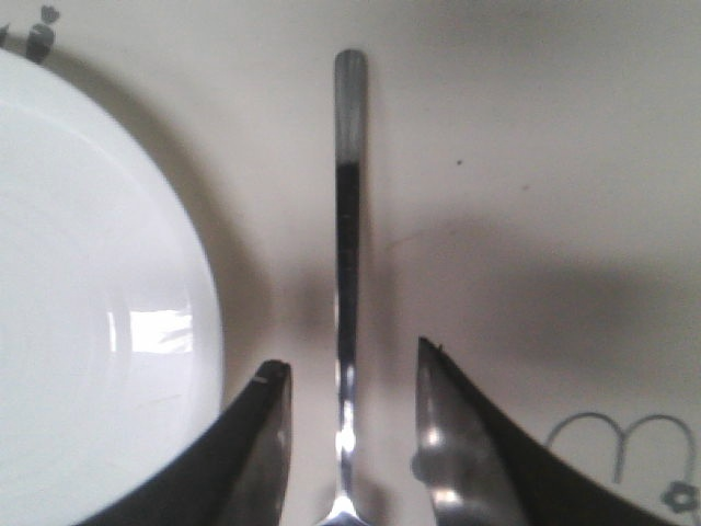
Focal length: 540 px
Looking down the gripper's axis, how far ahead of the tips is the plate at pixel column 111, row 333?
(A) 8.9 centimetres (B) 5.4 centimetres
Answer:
(B) 5.4 centimetres
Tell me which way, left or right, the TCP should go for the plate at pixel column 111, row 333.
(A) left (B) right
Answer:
(A) left
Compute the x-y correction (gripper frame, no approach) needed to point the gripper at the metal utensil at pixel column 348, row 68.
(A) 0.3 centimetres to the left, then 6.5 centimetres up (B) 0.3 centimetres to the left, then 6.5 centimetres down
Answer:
(A) 0.3 centimetres to the left, then 6.5 centimetres up
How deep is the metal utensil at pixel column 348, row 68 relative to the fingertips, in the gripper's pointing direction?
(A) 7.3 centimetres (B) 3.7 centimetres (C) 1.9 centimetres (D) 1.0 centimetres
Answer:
(A) 7.3 centimetres
